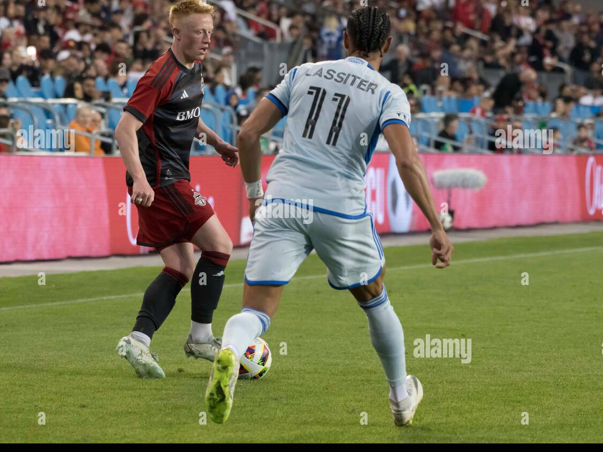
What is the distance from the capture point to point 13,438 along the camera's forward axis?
18.6 feet

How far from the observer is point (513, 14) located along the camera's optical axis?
33.6 metres

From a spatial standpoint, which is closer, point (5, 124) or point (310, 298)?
point (310, 298)

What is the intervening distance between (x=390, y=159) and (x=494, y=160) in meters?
3.01

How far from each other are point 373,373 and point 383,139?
12651mm

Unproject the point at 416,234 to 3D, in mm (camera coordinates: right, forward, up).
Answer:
(2023, 20189, -156)

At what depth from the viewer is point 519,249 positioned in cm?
1782

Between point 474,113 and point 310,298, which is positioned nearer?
point 310,298

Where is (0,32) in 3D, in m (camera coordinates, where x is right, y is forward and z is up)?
(-4.77, 18.06, 3.06)

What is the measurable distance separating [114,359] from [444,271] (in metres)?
7.19

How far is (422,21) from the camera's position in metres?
30.5

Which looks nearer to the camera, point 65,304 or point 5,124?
point 65,304

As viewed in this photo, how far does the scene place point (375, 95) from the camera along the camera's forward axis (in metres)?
5.60

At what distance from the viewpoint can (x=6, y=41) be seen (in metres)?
17.1

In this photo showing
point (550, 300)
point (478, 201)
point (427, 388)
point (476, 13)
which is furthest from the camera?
point (476, 13)

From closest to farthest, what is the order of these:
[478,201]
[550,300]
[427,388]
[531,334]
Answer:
1. [427,388]
2. [531,334]
3. [550,300]
4. [478,201]

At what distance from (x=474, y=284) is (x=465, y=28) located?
20.0m

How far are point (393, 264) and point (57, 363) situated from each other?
8001 mm

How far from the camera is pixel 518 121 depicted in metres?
24.0

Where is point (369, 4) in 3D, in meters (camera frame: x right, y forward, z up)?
(1.89, 32.11, 6.20)

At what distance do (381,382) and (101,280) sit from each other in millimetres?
6249

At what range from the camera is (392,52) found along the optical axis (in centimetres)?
2824

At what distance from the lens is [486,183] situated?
21.6 metres
